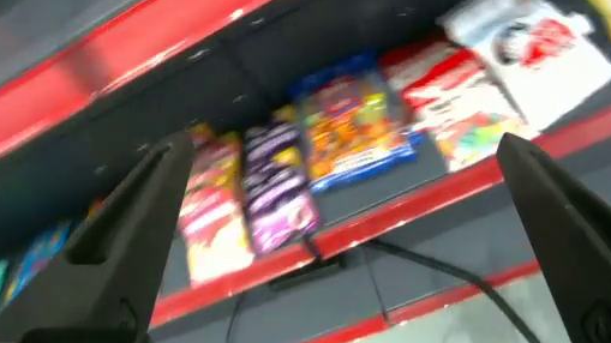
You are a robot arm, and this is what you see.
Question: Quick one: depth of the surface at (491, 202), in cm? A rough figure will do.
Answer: 90 cm

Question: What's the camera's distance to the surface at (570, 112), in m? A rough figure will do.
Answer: 0.52 m

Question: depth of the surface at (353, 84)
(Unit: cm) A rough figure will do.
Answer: 66 cm

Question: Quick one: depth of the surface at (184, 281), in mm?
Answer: 669 mm

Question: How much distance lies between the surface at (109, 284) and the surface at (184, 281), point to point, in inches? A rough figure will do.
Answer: 25 in

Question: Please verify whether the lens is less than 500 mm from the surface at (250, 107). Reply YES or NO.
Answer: NO

